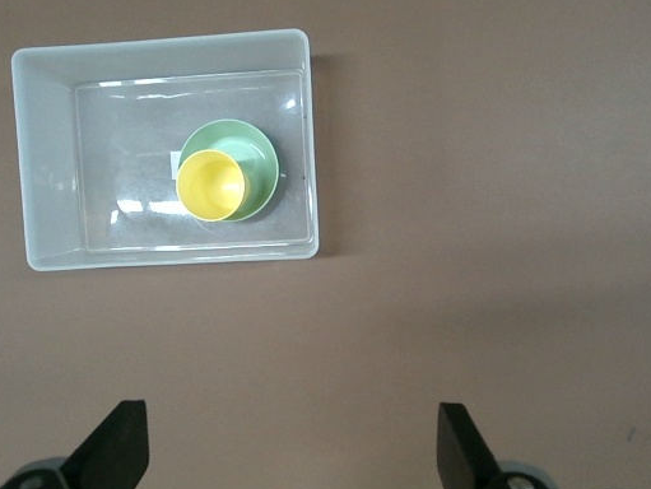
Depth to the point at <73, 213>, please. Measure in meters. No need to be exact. About 0.62 m.
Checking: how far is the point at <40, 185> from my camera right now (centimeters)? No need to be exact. About 55 cm.
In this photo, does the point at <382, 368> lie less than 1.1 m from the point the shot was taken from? Yes.
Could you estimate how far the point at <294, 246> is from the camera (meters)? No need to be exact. About 0.62 m.
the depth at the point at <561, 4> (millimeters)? About 598 mm.
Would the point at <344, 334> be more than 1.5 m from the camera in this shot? No.
